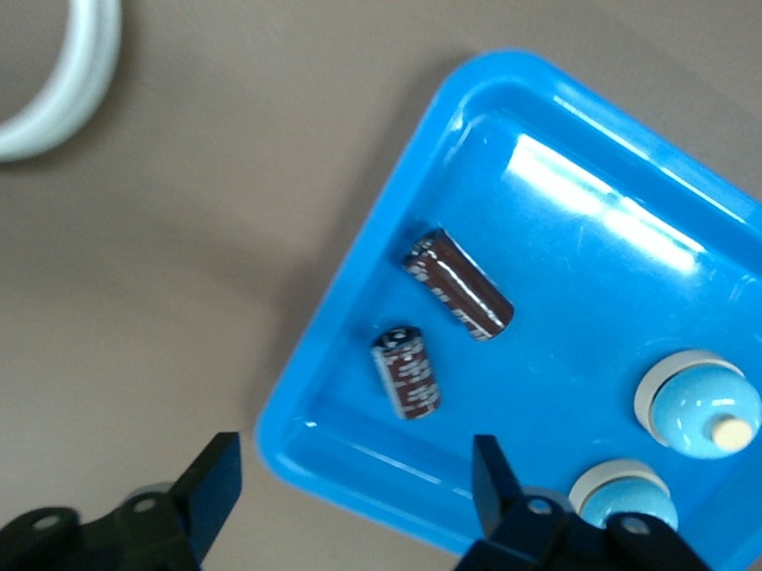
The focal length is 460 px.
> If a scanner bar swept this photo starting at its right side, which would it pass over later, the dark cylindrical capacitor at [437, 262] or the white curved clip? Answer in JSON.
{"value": "the white curved clip"}
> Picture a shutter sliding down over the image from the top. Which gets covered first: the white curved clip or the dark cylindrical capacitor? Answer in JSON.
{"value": "the white curved clip"}
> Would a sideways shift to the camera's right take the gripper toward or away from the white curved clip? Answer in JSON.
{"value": "away from"}
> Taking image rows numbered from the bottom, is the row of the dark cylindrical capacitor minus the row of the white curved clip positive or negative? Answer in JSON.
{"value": "negative"}
